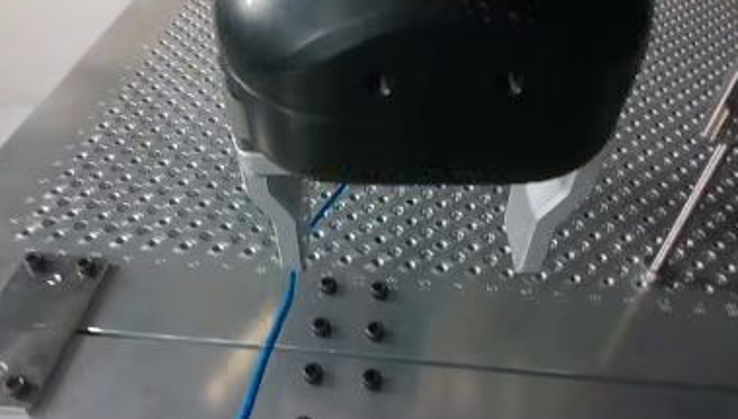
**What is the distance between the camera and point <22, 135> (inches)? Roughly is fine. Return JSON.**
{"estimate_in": 18}

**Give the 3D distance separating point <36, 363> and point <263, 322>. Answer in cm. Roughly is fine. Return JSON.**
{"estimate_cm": 11}

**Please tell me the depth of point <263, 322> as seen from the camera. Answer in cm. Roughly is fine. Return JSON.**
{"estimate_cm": 33}

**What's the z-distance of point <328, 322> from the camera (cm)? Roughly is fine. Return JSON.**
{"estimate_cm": 32}

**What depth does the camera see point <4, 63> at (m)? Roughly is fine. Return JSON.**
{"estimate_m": 1.60}

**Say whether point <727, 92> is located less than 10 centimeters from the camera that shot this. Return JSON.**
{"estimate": false}

